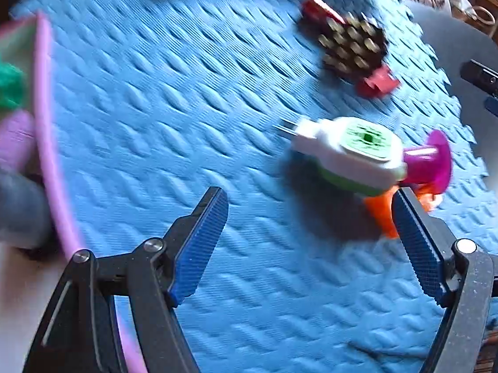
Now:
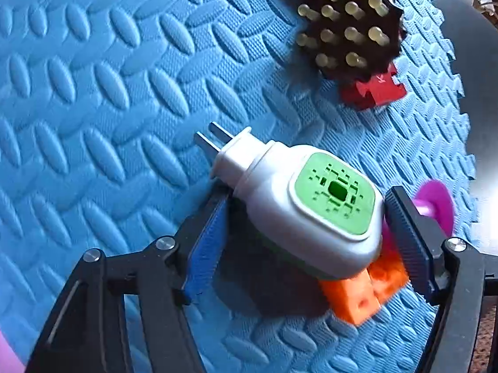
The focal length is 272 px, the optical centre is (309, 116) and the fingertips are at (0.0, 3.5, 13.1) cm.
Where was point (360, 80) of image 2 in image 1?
[366, 77]
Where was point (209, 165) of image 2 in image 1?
[287, 139]
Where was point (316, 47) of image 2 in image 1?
[336, 62]
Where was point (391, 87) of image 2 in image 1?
[389, 80]
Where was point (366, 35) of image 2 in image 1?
[365, 47]
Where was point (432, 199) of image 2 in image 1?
[435, 143]
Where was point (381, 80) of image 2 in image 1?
[381, 76]
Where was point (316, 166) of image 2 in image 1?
[352, 127]
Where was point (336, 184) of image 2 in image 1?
[366, 134]
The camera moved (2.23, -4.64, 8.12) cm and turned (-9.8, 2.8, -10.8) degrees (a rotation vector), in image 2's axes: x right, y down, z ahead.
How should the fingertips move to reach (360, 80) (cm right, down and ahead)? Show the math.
Same point in image 1: (366, 77)
Lens distortion: small
Without the rotation = (366, 77) rotated by (9.8, -2.8, 10.8) degrees = (365, 39)
Parallax in y = 39 − 80 = -41 px
Pixels from centre = 39 − 116 = -77 px
Depth = (focal length × move down − pixels from centre × move ahead) / parallax = (272 × (-4.64) − (-77) × 8.12) / (-41) = (-1262.08 − (-625.24)) / (-41) = -636.84 / (-41) = 15.5 cm
Right of the camera = (x − centre x) × depth / focal length = (360 − 309) × 15.5 / 272 = 2.9 cm
Down from the camera = (y − centre y) × depth / focal length = (80 − 116) × 15.5 / 272 = -2.1 cm
Offset = (right, down, depth) − fingertips = (2.9, -2.1, 15.5) − (0.0, 3.5, 13.1) = (2.9, -5.6, 2.4) cm
Between the fingers? no
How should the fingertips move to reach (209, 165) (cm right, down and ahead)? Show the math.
Same point in image 1: (287, 139)
Lens distortion: small
Without the rotation = (287, 139) rotated by (9.8, -2.8, 10.8) degrees = (274, 87)
Parallax in y = 87 − 165 = -78 px
Pixels from centre = 87 − 116 = -29 px
Depth = (focal length × move down − pixels from centre × move ahead) / parallax = (272 × (-4.64) − (-29) × 8.12) / (-78) = (-1262.08 − (-235.48)) / (-78) = -1026.6 / (-78) = 13.2 cm
Right of the camera ≈ -5.1 cm
Down from the camera ≈ 2.5 cm
Offset = (right, down, depth) − fingertips = (-5.1, 2.5, 13.2) − (0.0, 3.5, 13.1) = (-5.1, -1.0, 0.1) cm
Between the fingers? no
